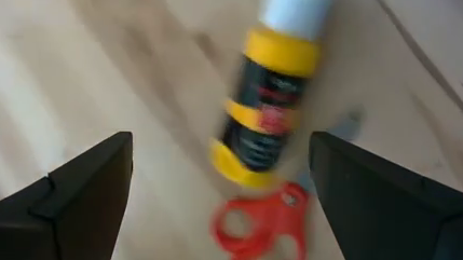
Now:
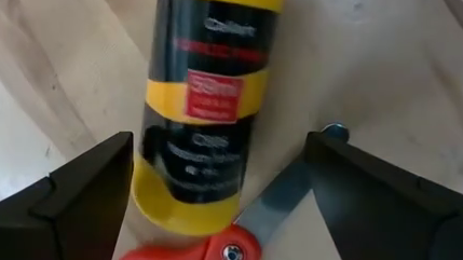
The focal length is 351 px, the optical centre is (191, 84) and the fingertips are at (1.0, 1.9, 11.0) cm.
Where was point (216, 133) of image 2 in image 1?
[271, 137]
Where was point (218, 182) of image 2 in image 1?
[268, 163]
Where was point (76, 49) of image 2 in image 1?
[188, 83]
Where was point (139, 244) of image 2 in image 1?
[228, 198]
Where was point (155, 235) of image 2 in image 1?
[238, 193]
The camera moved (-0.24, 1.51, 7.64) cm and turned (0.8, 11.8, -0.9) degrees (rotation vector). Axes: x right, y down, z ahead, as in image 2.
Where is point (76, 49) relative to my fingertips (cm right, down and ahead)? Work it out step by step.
In image 1: (188, 83)
Lens distortion: small
Corrected for the turn = (188, 83) rotated by (-0.8, -11.8, 0.9) degrees = (115, 87)
Parallax in x = 115 - 76 = 39 px
Pixels from centre = 115 - 191 = -76 px
Depth = (focal length * move right - pixels from centre * move ahead) / parallax = (351 * (-0.24) - (-76) * 7.64) / 39 = (-84.24 - (-580.64)) / 39 = 496.4 / 39 = 12.7 cm
Right of the camera = (x - centre x) * depth / focal length = (76 - 191) * 12.7 / 351 = -4.2 cm
Down from the camera = (y - centre y) * depth / focal length = (49 - 84) * 12.7 / 351 = -1.3 cm
From the fingertips = (right, down, depth) - fingertips = (-4.2, -1.3, 12.7) - (1.0, 1.9, 11.0) = (-5.2, -3.2, 1.7) cm
Between the fingers? no
